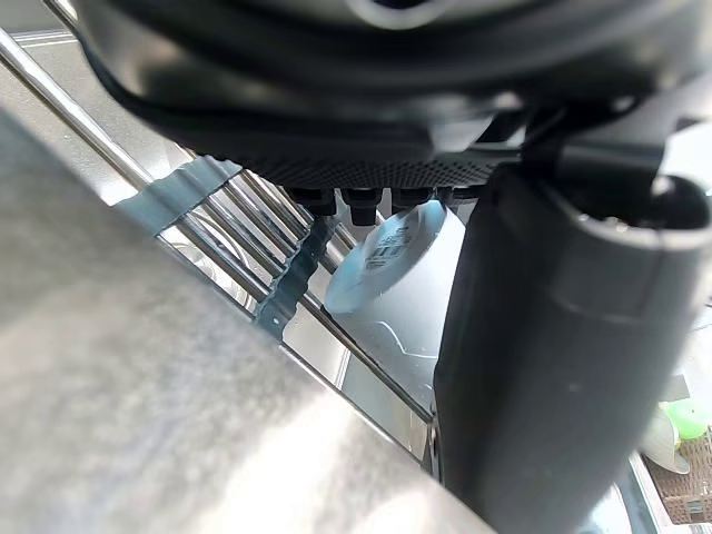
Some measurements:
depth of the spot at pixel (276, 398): 38 millimeters
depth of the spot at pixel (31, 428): 24 millimeters
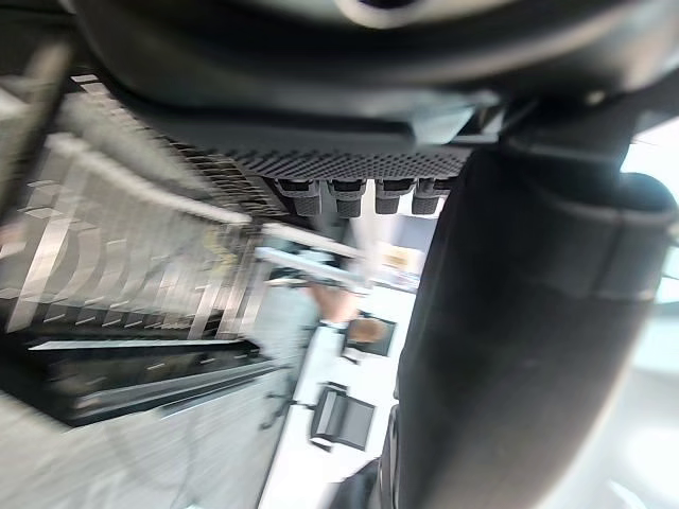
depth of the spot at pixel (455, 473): 64 millimeters
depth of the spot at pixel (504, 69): 41 millimeters
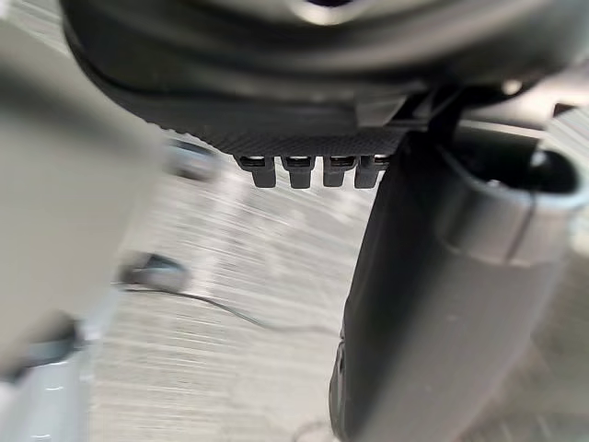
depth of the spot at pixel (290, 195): 648 millimeters
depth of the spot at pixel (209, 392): 736 millimeters
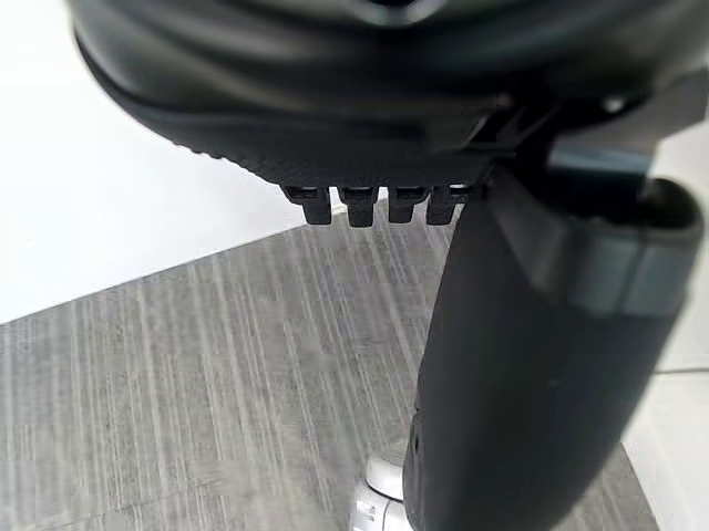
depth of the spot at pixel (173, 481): 560 millimeters
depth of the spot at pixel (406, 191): 101 millimeters
